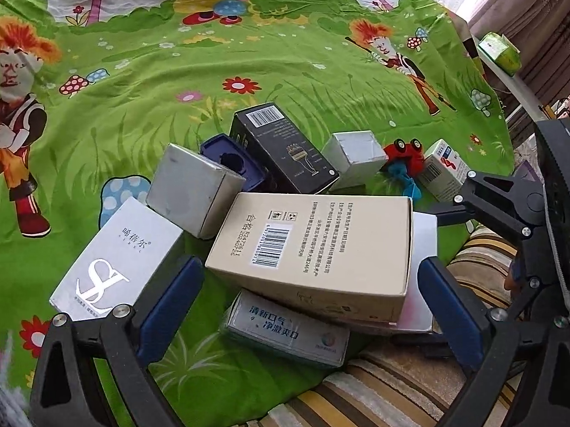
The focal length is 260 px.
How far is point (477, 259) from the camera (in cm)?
21.2
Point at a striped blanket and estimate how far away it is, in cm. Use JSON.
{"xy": [377, 387], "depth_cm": 11.3}
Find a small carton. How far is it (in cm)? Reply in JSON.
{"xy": [445, 167], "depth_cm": 24.6}
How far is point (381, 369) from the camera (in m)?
0.13
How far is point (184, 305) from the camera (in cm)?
8.7
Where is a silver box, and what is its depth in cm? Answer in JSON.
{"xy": [356, 155], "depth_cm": 20.3}
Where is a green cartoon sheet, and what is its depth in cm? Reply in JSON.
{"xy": [153, 66], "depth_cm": 23.5}
